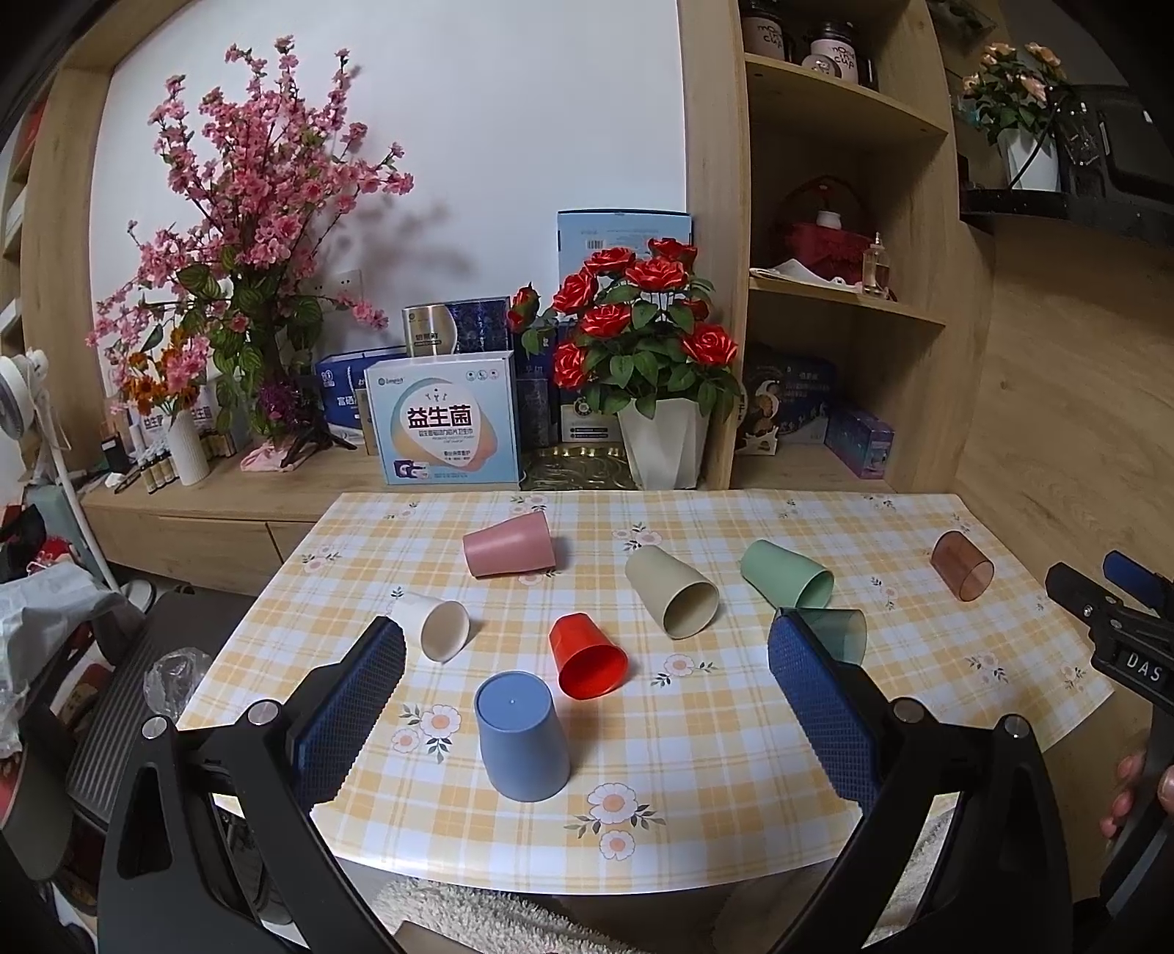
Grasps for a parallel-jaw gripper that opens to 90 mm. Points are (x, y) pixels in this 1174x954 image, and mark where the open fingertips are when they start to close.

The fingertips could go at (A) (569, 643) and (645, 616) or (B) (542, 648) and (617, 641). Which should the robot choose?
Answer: B

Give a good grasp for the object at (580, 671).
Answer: [[541, 656], [622, 641]]

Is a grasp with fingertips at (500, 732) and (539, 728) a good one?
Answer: No

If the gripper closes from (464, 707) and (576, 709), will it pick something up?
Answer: Yes

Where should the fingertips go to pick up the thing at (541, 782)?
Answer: [[467, 738], [572, 721]]

